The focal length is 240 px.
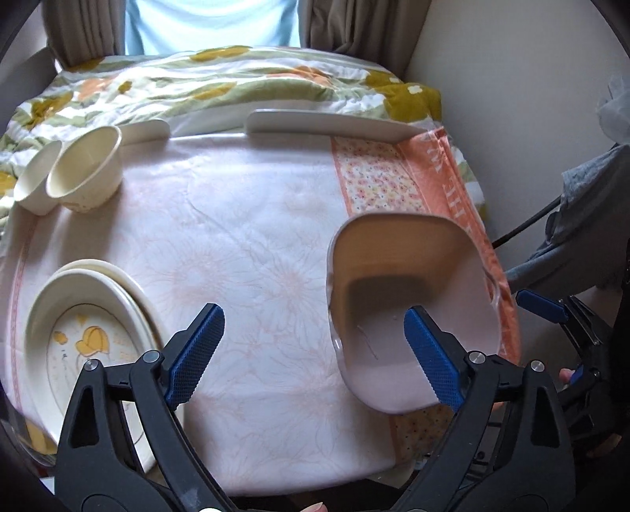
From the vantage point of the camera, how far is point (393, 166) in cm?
33.1

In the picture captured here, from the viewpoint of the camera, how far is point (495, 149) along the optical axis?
0.676 m

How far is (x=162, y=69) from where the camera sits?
2.161 feet

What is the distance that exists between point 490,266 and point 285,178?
265 mm

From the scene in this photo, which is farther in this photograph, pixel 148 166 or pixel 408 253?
pixel 148 166

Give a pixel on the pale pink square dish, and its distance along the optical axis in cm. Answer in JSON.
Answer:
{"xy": [409, 284], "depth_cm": 23.0}

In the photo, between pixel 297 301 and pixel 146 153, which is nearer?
pixel 297 301

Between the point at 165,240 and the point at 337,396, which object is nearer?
the point at 337,396

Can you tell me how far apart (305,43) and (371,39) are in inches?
14.47

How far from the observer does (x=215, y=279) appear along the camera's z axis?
0.205m

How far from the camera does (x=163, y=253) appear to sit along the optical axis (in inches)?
8.07

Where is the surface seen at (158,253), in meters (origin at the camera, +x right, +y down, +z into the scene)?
(-0.155, 0.011, 0.204)

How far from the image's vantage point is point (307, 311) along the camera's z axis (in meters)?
0.209

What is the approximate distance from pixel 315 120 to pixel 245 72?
2.201 feet

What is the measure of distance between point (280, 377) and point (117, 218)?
9.60 inches

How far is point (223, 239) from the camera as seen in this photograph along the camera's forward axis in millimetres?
226

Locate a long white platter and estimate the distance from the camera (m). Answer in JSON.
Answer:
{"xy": [326, 126], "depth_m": 0.315}

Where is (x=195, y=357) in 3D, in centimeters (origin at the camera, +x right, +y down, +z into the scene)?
(-4.8, 4.6, 8.0)

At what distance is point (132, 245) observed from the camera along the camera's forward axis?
200mm
